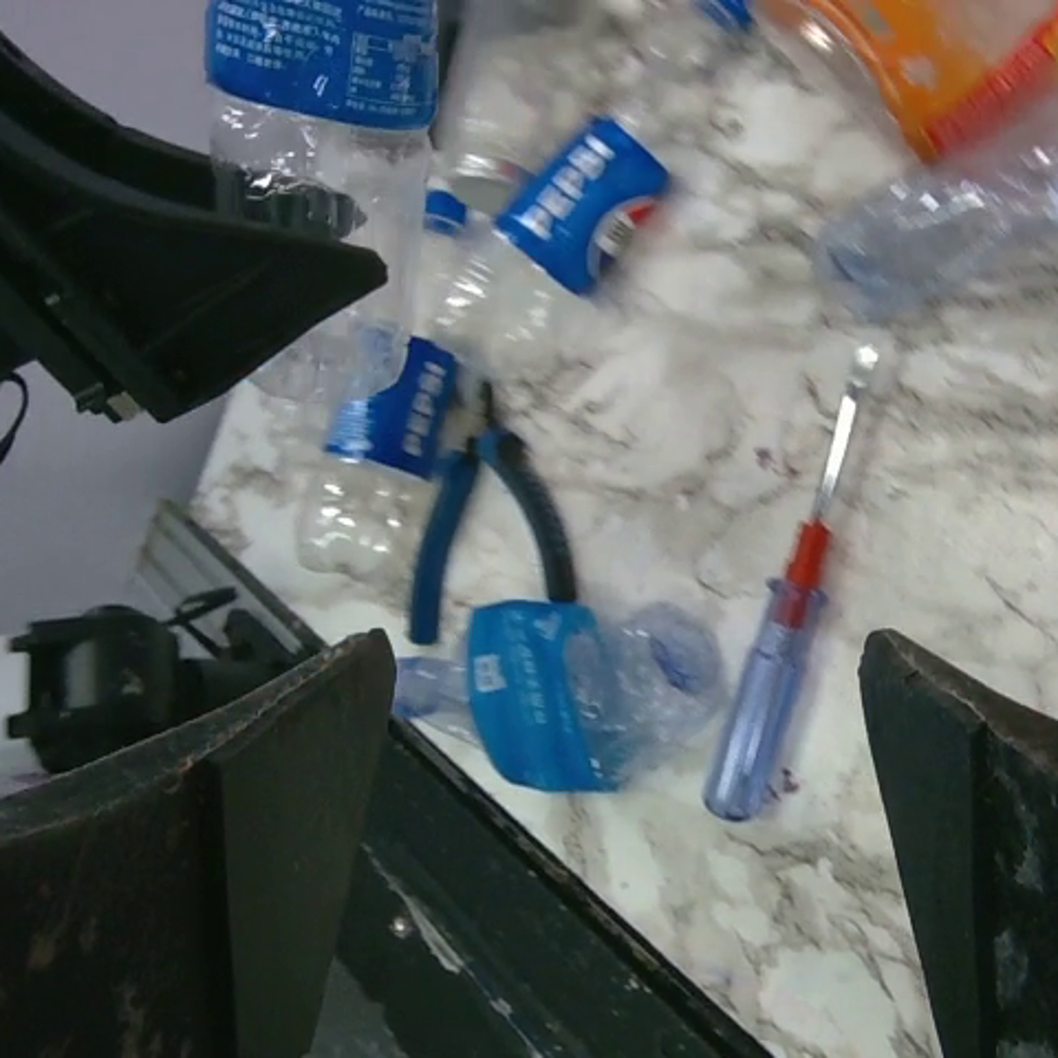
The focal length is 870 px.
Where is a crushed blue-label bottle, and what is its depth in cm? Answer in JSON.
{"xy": [338, 60], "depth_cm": 24.7}
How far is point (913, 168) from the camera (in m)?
0.335
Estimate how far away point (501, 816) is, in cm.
43.3
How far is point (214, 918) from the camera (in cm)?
9.0
